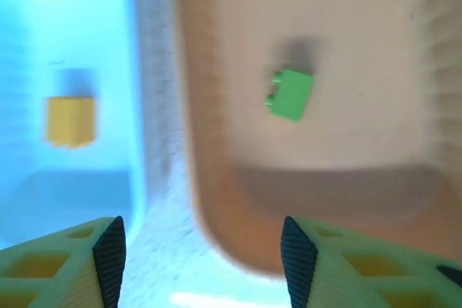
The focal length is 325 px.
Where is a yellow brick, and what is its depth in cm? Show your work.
Position in the image: (71, 122)
Edge pixels: (70, 96), (70, 148)
Size in the image = 148 - 96 = 52 px
True size ≈ 4.4 cm
Distance from the camera = focal length * true size / size in the image = 325 * 4.4 / 52 = 27.5 cm
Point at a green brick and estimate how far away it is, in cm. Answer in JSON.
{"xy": [289, 95], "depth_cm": 20.9}
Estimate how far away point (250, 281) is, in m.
0.256
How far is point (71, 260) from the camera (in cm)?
6.5
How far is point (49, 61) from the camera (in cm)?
31.0
